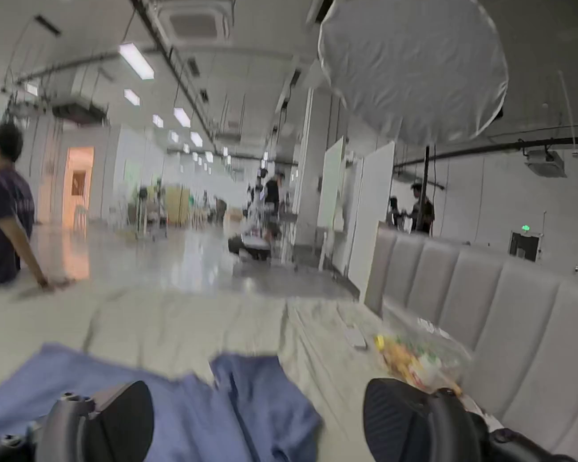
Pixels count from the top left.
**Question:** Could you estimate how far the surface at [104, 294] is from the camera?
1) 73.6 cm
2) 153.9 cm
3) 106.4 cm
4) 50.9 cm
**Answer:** 1

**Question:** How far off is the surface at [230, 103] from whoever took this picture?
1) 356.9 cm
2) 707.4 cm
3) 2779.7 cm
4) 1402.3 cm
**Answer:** 2

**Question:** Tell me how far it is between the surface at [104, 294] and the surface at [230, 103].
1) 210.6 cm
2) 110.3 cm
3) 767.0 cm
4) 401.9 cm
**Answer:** 3

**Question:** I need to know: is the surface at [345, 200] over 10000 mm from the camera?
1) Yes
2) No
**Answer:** 2

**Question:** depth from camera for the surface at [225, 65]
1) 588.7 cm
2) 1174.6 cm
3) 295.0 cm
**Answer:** 1

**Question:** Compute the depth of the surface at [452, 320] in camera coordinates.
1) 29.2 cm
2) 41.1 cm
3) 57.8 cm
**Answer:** 3

